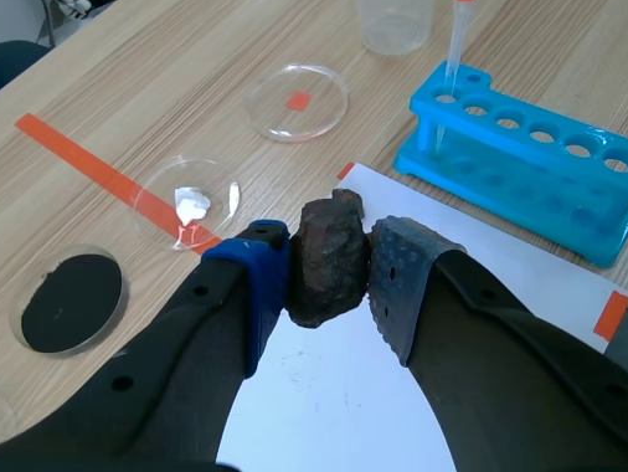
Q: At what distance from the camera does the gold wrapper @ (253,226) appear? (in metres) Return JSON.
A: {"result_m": null}
Q: Where in the image can you see the white paper? Return JSON.
A: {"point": [381, 434]}
